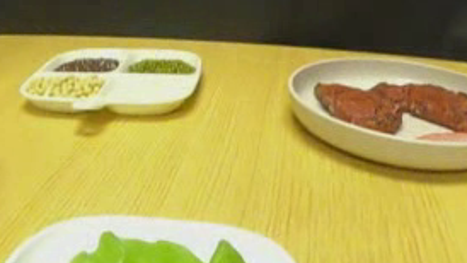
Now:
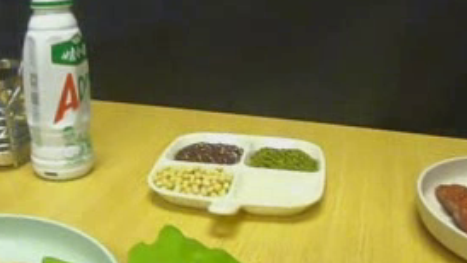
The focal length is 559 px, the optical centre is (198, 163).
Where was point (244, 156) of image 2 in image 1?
[121, 66]
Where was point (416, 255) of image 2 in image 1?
[286, 145]
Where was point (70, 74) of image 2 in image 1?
out of view
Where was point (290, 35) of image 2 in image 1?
out of view
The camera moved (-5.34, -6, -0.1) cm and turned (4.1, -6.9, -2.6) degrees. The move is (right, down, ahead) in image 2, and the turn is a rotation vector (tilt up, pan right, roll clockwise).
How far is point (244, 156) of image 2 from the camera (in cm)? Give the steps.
In image 1: (121, 66)
Lens distortion: too large to triangulate
Estimated depth: about 56.6 cm
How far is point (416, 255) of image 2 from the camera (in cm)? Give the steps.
In image 1: (286, 145)
Lens distortion: too large to triangulate
Estimated depth: about 39.8 cm
